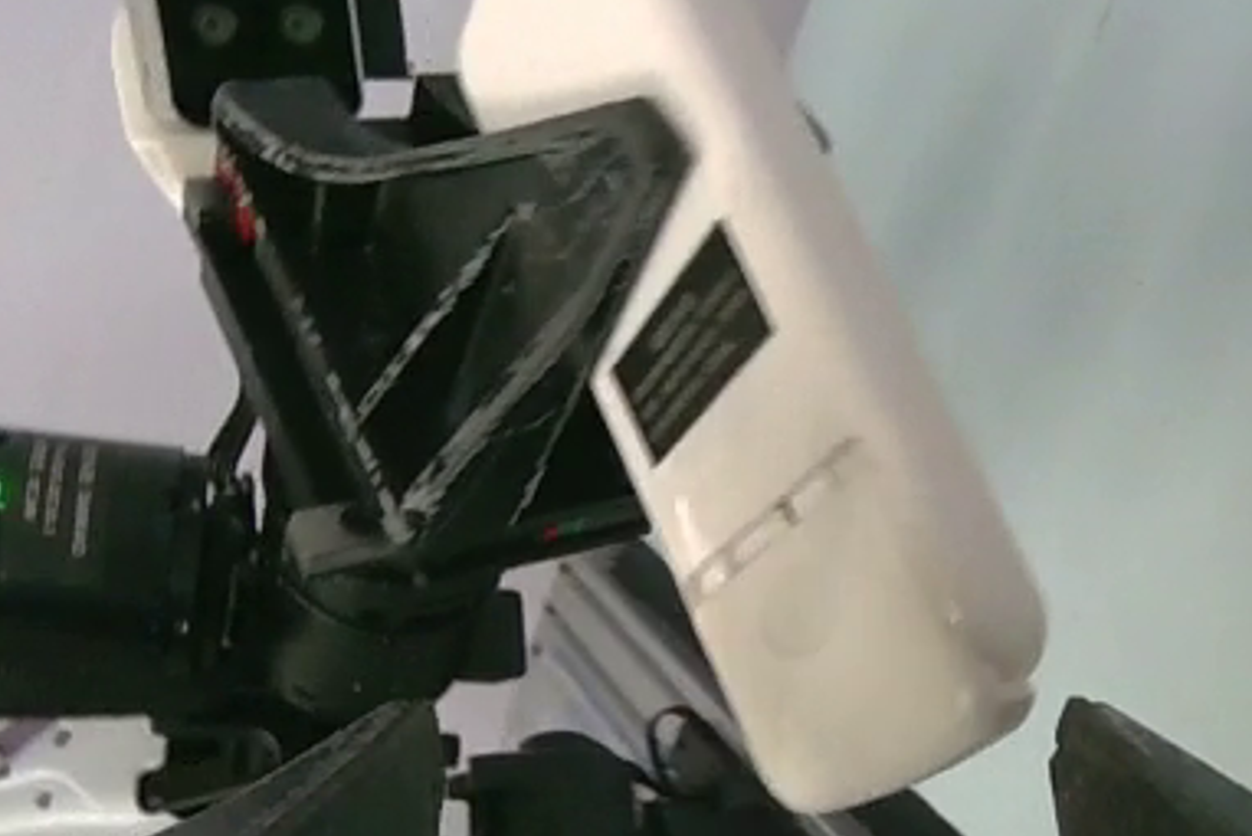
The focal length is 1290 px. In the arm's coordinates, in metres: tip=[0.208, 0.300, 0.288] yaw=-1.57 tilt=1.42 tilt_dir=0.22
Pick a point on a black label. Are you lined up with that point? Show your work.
Black label: pixel (699, 336)
Where the gripper would land if it went straight down: (888, 756)
Offset right in the image ≈ -0.005 m
Offset up in the image ≈ 0.055 m
Image right, in the arm's axes = (cos(yaw), sin(yaw)) = (cos(-1.57), sin(-1.57)) = (0.001, -1.000)
Image up, in the arm's axes = (-sin(yaw), cos(yaw)) = (1.000, 0.001)
Move = offset right * image right + offset up * image up = -0.005 * (0.001, -1.000) + 0.055 * (1.000, 0.001) = (0.055, 0.005) m
Target = tip + move = (0.208, 0.300) + (0.055, 0.005) = (0.263, 0.305) m
Distance to move = sqrt(0.055^2 + 0.005^2) = 0.055 m
Lined up (within 0.02 m)? 0.055 >= 0.02, so no
